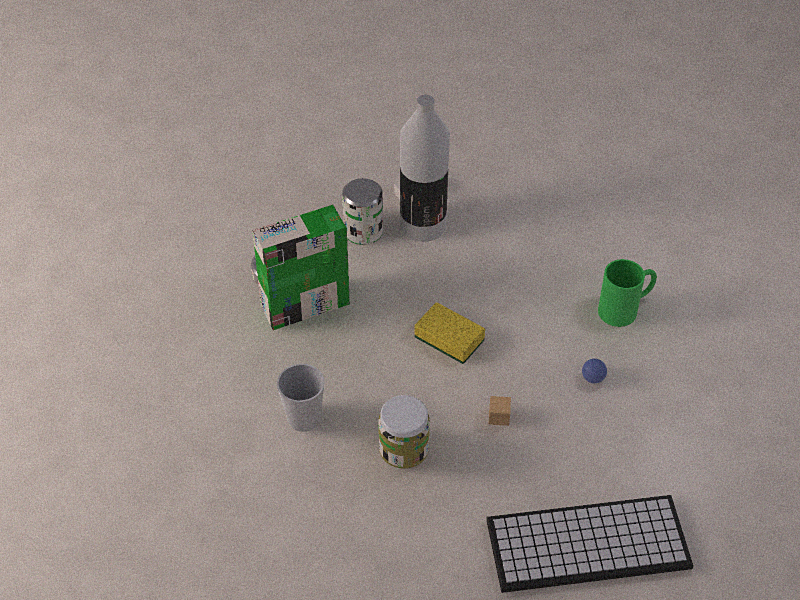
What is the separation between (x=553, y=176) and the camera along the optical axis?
2.671m

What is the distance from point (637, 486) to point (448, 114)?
0.942 meters

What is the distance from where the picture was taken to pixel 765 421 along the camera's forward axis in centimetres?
229.0

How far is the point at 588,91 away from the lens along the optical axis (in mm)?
2835

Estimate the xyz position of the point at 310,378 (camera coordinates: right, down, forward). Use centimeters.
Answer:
(-14.9, 13.0, 225.5)

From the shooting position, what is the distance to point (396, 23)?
298.0 cm

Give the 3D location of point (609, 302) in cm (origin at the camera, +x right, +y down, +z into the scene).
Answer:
(36.8, 0.4, 238.6)

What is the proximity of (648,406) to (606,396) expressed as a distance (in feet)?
0.238

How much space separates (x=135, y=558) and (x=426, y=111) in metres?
0.891

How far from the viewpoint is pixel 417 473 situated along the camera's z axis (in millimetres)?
2220

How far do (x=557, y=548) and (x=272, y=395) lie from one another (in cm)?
55.5

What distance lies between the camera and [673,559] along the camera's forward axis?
209.9 cm

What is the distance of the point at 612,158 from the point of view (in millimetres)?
2704

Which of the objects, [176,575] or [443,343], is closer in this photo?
[176,575]

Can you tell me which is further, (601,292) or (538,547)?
(601,292)

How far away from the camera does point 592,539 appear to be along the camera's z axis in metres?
2.125

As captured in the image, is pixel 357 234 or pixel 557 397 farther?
pixel 357 234
